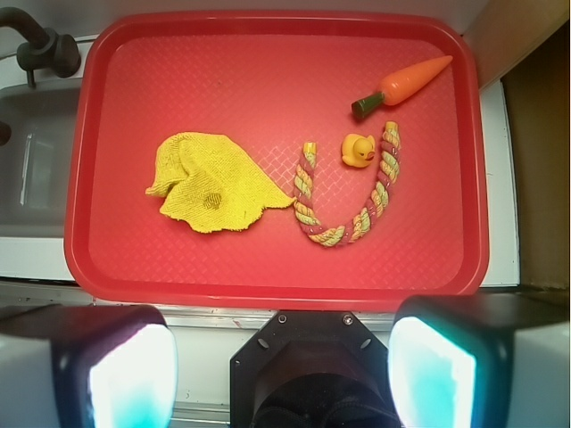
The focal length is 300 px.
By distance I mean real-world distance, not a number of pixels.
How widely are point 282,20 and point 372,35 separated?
0.097 m

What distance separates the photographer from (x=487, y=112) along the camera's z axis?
29.9 centimetres

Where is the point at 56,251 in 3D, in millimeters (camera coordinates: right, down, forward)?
(-222, 35, 291)

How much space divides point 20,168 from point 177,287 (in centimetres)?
22.1

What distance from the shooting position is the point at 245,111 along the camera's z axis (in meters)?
0.299

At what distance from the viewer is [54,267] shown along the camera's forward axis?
290mm

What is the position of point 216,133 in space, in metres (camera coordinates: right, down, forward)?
(-0.056, -0.086, 0.298)

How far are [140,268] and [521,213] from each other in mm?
388

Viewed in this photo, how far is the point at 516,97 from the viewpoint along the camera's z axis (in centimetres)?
28.2

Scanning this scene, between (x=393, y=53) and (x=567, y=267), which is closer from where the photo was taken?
(x=567, y=267)

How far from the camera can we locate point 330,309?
26.5 centimetres

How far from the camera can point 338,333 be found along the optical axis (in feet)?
0.857

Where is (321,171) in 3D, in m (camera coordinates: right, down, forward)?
(0.050, -0.046, 0.291)

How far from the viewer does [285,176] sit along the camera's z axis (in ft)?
0.954

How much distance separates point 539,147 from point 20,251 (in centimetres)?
53.3

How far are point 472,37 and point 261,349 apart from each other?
0.382m

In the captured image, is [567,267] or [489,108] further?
[489,108]

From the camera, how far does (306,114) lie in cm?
29.7

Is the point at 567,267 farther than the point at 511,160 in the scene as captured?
No

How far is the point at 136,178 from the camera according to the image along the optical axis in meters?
0.294

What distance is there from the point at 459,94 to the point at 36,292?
0.485 metres
